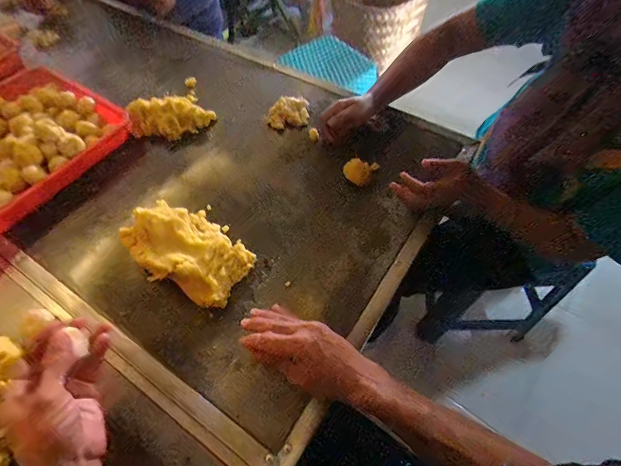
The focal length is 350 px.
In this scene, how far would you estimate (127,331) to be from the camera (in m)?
0.466

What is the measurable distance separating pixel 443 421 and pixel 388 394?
7.1 cm

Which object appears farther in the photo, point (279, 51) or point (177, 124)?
point (279, 51)

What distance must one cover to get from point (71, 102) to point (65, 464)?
59.4 cm

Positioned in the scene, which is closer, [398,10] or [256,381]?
[256,381]

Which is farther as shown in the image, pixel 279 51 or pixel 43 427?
pixel 279 51

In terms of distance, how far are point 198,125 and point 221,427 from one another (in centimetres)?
50.5

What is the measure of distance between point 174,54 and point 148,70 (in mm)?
109

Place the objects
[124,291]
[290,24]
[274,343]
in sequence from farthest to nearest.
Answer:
[290,24]
[124,291]
[274,343]

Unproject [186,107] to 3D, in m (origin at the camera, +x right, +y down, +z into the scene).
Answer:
(-0.225, -0.228, 0.634)

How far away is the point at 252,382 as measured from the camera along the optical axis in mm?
429

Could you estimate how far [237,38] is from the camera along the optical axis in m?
2.041

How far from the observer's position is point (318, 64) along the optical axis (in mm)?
1303

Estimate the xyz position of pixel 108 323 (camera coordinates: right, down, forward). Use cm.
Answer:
(-27.4, 12.2, 47.2)

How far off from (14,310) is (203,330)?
0.263 meters

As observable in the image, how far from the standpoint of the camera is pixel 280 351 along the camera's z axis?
15.89 inches

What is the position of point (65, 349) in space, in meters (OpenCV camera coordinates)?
(-0.245, 0.117, 0.349)

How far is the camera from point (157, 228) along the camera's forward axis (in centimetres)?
45.3

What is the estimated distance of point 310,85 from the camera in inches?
28.48

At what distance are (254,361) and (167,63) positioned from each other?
863mm

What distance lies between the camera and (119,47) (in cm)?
94.6

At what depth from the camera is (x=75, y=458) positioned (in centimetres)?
31.2

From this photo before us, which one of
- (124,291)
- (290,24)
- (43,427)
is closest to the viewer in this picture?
(43,427)
